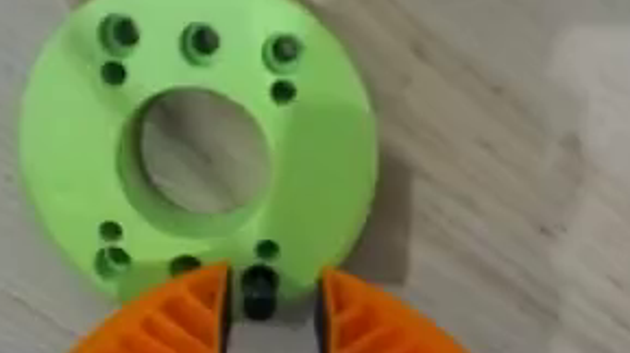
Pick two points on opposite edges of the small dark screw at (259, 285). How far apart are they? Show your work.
Physical size: about 1.4 cm
Opposite edges: (259, 264), (259, 319)
Apparent size = 319 - 264 = 55 px
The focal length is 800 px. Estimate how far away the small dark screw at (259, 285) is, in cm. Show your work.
Depth = focal length * physical size / apparent size = 800 * 1.4 / 55 = 20.4 cm
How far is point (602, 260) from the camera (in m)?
0.22
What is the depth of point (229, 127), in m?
0.21
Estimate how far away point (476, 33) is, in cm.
20.0
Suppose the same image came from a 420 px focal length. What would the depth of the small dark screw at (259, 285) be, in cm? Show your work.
Depth = focal length * physical size / apparent size = 420 * 1.4 / 55 = 10.7 cm
